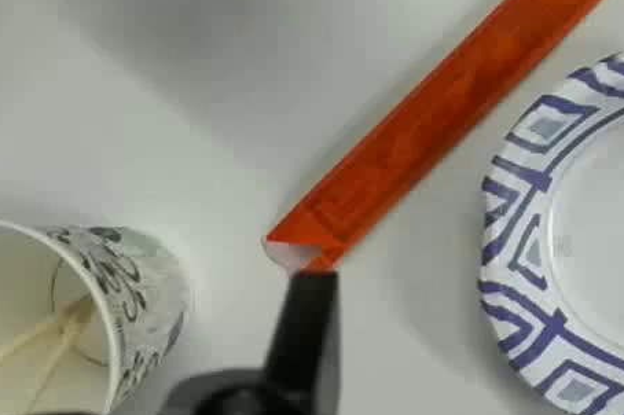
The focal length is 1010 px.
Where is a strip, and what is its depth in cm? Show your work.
Position in the image: (485, 62)
Edge pixels: (452, 48), (503, 100)
Apparent size = √((503 − 452)² + (100 − 48)²) = 73 px
Physical size ≈ 3.0 cm
Distance from the camera = focal length × physical size / apparent size = 1010 × 3.0 / 73 = 41.5 cm
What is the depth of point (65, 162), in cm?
44.4
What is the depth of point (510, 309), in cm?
38.2
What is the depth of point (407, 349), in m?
0.43
